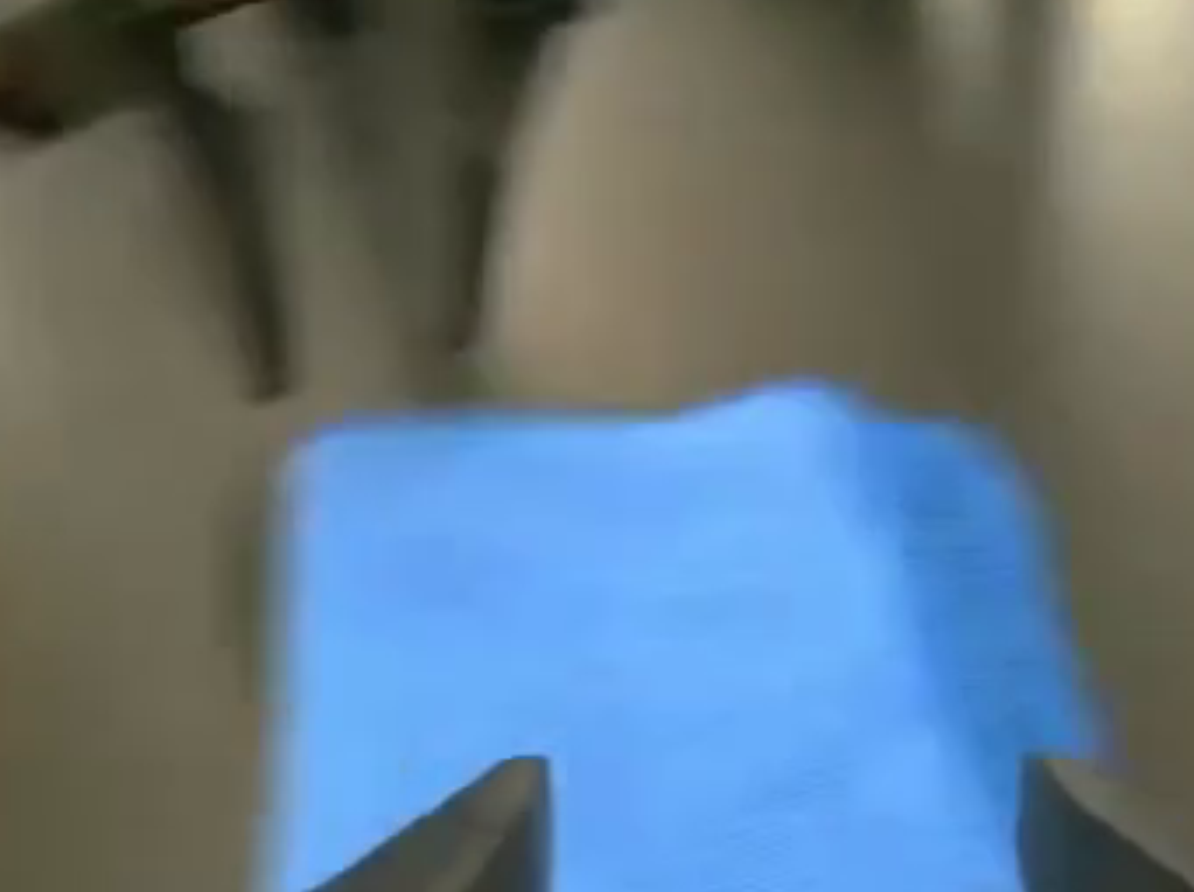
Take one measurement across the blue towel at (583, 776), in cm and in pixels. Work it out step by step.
Physical size ~ 15.7 cm
Edge pixels: (273, 802), (1090, 735)
Apparent size = sqrt((1090 - 273)**2 + (802 - 735)**2) = 820 px
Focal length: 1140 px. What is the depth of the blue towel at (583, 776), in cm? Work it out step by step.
Depth = focal length * physical size / apparent size = 1140 * 15.7 / 820 = 21.8 cm
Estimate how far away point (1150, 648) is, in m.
0.225
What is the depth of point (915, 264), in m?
0.309
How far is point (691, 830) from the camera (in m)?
0.211
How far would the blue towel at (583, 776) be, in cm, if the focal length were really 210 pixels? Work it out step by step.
Depth = focal length * physical size / apparent size = 210 * 15.7 / 820 = 4.0 cm
